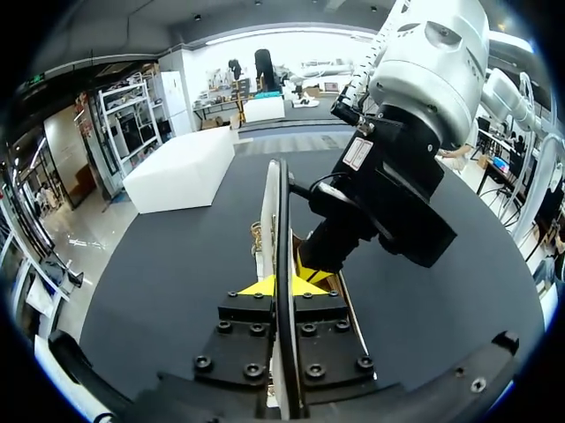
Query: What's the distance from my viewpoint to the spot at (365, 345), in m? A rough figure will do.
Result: 0.21
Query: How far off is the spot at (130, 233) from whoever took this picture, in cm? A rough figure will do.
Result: 46
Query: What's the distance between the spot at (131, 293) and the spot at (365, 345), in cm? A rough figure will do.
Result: 49
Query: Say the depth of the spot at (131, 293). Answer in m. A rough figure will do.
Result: 0.30
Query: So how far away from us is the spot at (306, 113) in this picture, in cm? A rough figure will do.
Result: 153
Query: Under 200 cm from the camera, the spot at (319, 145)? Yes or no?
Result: Yes
